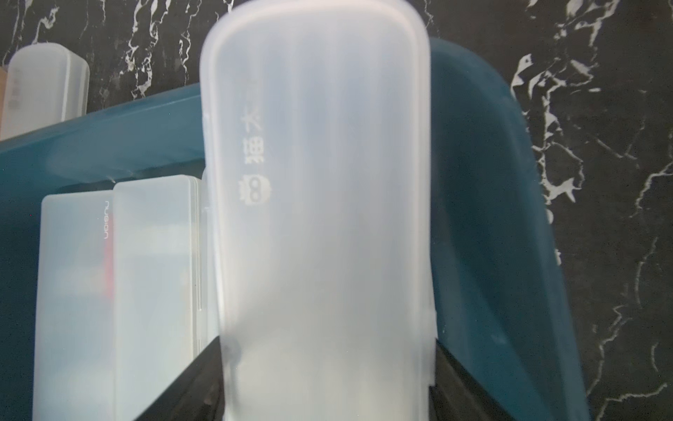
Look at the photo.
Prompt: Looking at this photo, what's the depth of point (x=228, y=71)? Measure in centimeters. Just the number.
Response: 7.3

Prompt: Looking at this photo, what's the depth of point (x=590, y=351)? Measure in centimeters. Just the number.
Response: 14.5

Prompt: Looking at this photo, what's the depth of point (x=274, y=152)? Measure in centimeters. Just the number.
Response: 7.3

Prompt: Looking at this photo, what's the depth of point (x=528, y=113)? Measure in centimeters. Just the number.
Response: 15.9

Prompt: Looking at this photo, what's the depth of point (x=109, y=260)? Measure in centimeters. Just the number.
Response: 17.4

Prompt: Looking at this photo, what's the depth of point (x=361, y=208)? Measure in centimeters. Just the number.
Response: 7.2

